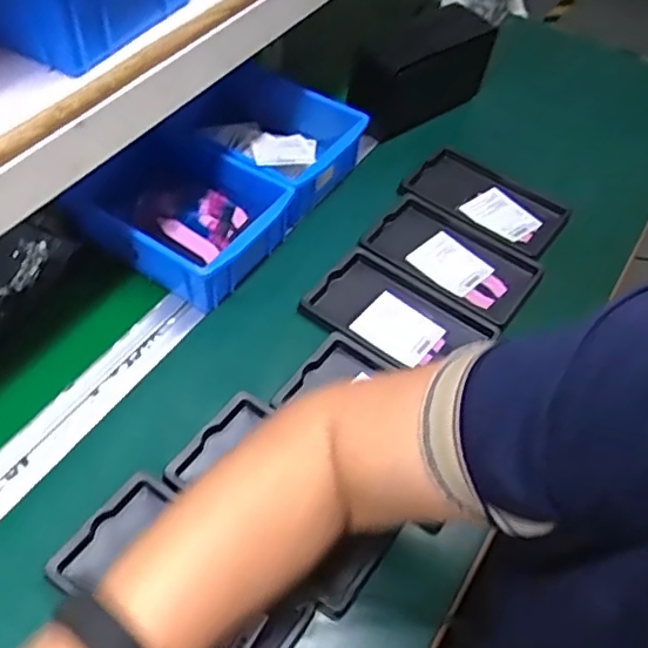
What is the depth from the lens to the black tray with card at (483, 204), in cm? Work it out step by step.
Edges: (419, 167), (556, 236)
Actual span across the view ≈ 16.4 cm
Apparent span = √((556 - 419)² + (236 - 167)²) = 153 px
Focal length ≈ 660 px
Distance from the camera = focal length · actual span / apparent span = 660 · 16.4 / 153 = 70.7 cm
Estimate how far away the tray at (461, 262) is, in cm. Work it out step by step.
Edges: (382, 218), (524, 301)
Actual span across the view ≈ 16.2 cm
Apparent span = √((524 - 382)² + (301 - 218)²) = 164 px
Distance from the camera = focal length · actual span / apparent span = 660 · 16.2 / 164 = 65.2 cm
